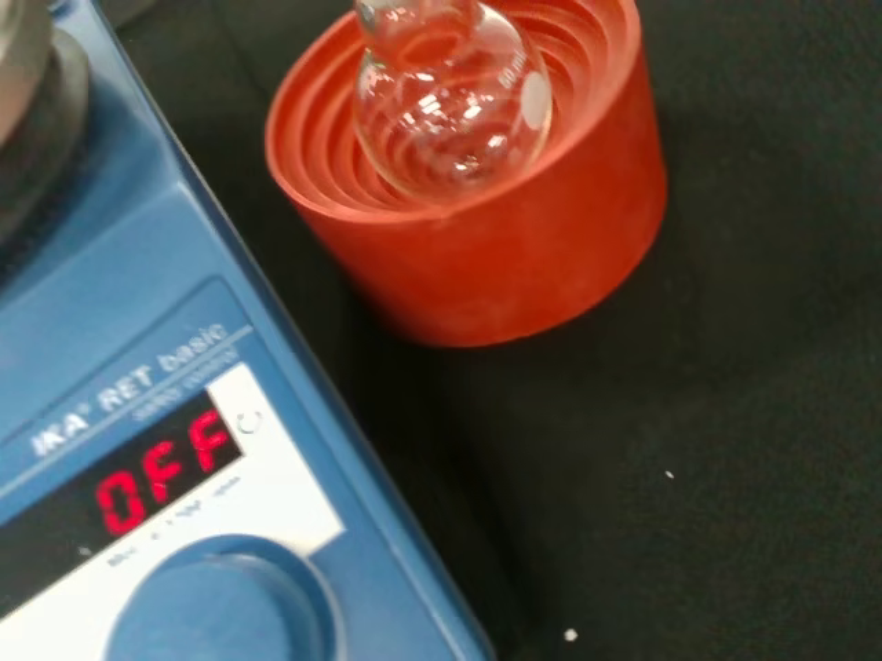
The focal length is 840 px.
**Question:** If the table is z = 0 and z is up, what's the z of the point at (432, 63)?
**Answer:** Roughly 5.8 cm

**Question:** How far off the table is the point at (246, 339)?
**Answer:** Roughly 5.2 cm

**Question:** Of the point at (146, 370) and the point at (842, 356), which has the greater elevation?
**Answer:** The point at (146, 370)

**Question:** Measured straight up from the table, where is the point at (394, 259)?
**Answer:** Roughly 3.6 cm

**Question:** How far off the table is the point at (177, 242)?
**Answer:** Roughly 6.0 cm

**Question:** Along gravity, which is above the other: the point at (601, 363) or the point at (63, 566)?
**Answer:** The point at (63, 566)

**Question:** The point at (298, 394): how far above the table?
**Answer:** Roughly 4.8 cm

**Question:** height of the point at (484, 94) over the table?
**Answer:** Roughly 4.9 cm

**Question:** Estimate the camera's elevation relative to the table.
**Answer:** Roughly 16.6 cm

